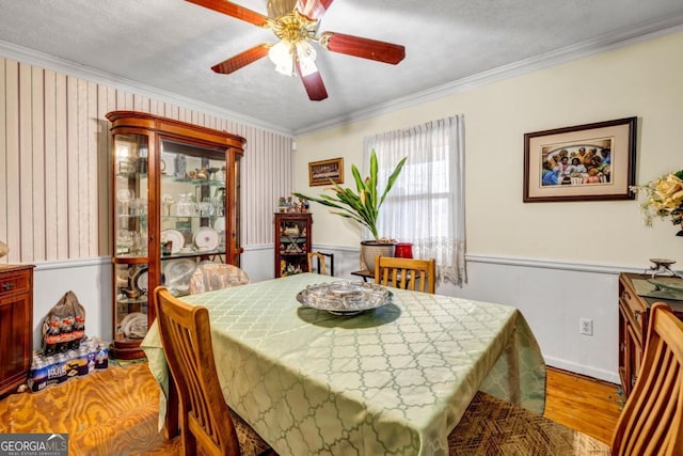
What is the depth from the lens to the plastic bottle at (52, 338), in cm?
216.2
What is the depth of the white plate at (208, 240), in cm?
298.4
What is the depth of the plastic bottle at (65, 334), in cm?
220.9
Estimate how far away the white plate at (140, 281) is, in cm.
254.7
